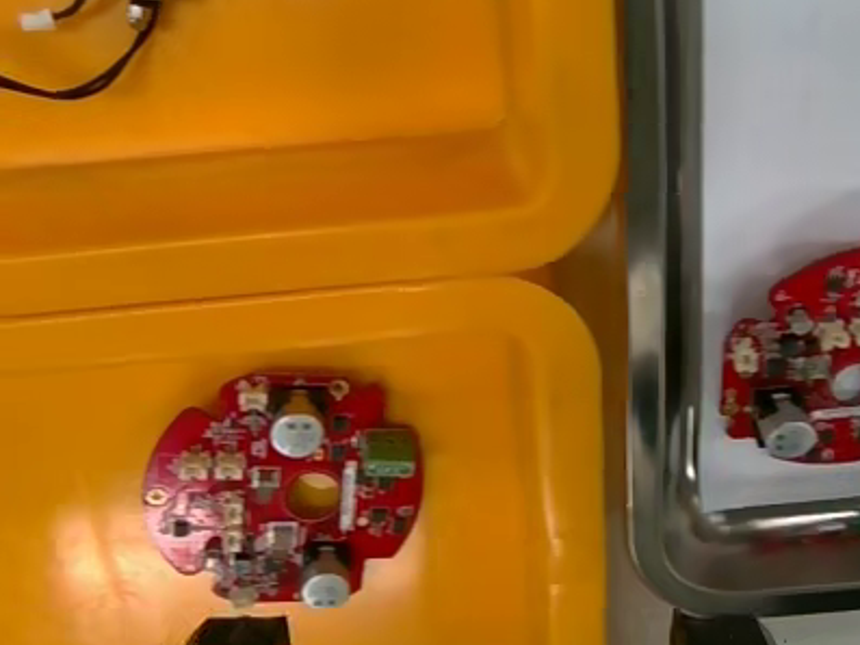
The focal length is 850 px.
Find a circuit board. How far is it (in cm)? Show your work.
Position in the image: (278, 485)
Endpoints: (144, 490), (421, 490)
Size in pixels = 421 - 144 = 277 px
Actual size ≈ 9.1 cm
Distance = focal length × actual size / size in pixels = 850 × 9.1 / 277 = 27.9 cm
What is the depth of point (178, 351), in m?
0.205
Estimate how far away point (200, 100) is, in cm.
24.8
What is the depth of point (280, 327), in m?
0.203
